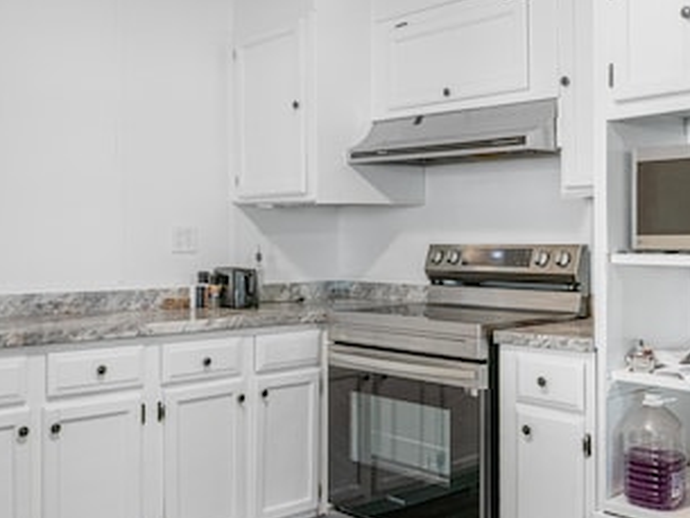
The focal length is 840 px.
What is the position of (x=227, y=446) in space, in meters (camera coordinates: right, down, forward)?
(-0.45, 0.72, 3.24)

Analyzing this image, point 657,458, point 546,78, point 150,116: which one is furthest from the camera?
point 150,116

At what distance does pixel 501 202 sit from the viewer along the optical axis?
3.54m

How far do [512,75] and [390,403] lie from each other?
133 centimetres

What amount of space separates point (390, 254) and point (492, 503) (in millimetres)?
1516

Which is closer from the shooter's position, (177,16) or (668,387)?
(668,387)

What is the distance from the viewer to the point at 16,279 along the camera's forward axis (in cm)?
334

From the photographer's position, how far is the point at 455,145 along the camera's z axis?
10.5 feet

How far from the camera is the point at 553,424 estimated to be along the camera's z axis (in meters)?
2.63

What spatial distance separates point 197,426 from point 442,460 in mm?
919

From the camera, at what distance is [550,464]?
2.65 metres

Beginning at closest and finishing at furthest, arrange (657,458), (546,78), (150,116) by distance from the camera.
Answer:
(657,458), (546,78), (150,116)

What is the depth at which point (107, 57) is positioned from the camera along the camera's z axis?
3593 millimetres

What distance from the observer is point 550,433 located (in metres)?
2.64

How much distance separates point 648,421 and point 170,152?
91.5 inches

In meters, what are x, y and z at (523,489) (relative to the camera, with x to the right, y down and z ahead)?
(0.59, 0.76, 2.73)

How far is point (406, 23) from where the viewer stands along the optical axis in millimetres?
3621

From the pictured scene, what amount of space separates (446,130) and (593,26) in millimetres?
784

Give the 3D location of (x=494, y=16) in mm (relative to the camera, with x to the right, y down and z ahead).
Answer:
(583, -942, 3238)

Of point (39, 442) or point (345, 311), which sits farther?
point (345, 311)

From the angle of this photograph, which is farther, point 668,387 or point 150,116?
point 150,116

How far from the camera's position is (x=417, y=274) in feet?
12.8

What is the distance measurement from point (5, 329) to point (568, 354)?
1.81m
